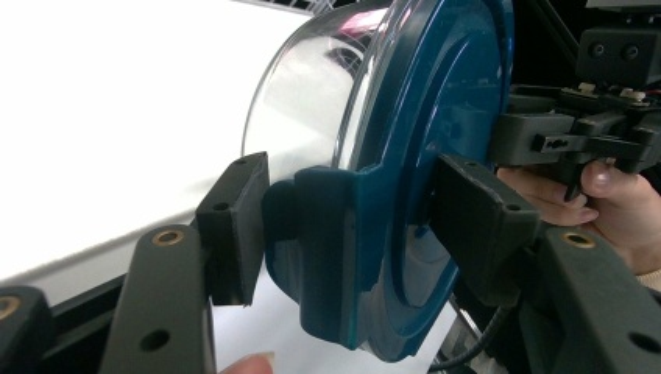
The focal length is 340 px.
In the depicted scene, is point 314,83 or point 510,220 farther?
point 314,83

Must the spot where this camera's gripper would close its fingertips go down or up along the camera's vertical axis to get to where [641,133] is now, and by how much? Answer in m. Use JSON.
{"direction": "up", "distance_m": 0.021}

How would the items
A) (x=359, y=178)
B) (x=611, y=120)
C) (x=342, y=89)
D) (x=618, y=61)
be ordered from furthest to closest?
(x=618, y=61), (x=611, y=120), (x=342, y=89), (x=359, y=178)

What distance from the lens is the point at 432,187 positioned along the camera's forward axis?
0.369 ft

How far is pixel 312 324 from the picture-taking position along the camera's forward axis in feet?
0.32

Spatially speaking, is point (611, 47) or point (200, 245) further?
point (611, 47)

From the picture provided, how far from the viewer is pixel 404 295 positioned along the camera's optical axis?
4.55 inches

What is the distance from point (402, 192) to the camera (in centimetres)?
9.7

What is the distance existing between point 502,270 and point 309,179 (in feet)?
0.17

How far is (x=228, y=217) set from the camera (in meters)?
0.08

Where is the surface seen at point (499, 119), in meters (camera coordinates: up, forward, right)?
(0.032, 0.159, 0.080)

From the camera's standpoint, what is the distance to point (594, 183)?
18.8 centimetres

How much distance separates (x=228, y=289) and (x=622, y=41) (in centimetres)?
25.4

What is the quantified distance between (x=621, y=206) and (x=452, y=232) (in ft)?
0.60

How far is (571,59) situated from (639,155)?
1.08 meters

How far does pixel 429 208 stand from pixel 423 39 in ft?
0.18

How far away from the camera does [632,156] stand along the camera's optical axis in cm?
16.0

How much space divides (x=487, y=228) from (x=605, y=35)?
0.20m

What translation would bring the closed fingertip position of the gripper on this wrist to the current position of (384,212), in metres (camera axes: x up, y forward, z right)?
(-0.012, -0.015, 0.010)

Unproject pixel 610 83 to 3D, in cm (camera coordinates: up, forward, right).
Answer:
(6.5, 21.0, 17.5)

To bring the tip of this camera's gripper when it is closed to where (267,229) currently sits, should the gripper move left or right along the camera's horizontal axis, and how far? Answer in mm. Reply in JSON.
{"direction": "left", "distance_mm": 23}

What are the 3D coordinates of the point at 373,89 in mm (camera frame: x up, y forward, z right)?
(26, 90, 11)

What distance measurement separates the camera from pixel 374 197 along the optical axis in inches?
3.43

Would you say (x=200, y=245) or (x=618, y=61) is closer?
(x=200, y=245)

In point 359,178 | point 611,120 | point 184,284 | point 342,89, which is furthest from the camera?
point 611,120

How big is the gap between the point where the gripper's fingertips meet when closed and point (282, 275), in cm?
3.9

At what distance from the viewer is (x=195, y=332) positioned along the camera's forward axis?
0.05 meters
